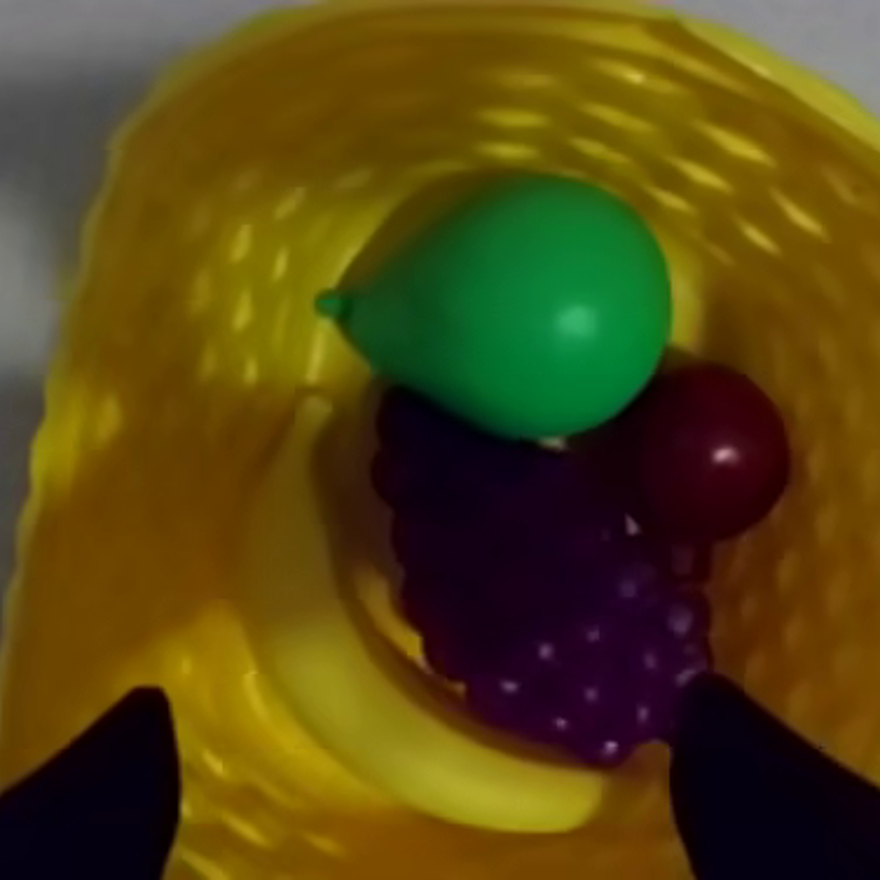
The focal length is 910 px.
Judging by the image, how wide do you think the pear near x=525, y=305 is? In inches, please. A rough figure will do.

About 3 inches across.

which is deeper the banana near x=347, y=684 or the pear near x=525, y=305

The banana is more distant.

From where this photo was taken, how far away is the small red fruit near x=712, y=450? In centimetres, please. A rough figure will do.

I'd estimate 22 centimetres.

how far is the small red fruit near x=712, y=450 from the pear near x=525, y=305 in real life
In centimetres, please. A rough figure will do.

Around 6 centimetres.

